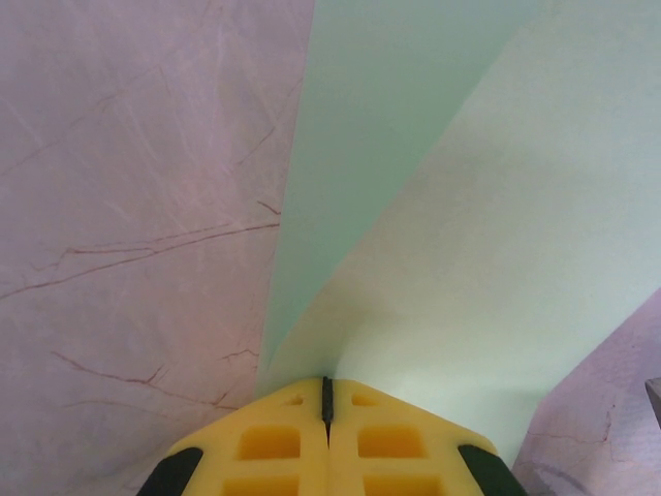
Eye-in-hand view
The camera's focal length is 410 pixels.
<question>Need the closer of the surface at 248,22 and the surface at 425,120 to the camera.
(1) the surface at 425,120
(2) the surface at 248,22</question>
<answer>2</answer>
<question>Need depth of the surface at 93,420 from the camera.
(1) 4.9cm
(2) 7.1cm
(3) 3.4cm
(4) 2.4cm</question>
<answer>2</answer>
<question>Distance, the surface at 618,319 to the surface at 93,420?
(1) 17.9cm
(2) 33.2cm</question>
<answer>1</answer>
